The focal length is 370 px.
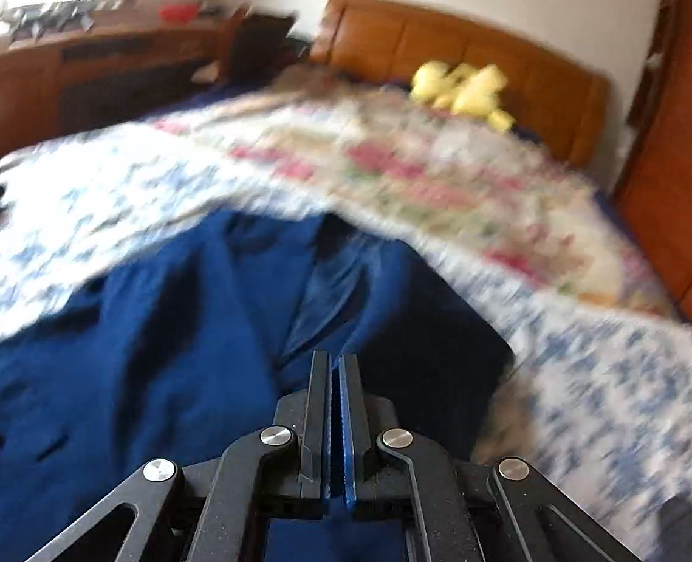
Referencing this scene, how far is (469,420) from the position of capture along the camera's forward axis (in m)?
0.34

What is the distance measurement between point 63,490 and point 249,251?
37.2 centimetres

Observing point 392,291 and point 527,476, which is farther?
point 392,291

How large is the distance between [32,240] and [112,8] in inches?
63.11

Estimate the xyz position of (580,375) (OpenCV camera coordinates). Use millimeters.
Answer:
(313, 129, 417)

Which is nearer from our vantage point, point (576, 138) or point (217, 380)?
point (217, 380)

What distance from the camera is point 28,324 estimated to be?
0.915ft

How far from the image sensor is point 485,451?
1.046ft

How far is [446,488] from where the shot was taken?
0.206ft

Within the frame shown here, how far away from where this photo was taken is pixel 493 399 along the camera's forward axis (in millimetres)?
374

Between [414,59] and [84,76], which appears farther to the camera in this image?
[414,59]

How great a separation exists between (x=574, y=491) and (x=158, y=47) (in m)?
1.86

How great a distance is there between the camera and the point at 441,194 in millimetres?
831

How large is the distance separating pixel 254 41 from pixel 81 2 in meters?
0.88

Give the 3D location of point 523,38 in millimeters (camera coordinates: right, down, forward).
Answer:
(844, -1114, 1331)

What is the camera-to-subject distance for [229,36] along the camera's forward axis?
105.5 cm

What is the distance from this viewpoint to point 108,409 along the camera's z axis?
0.25 meters
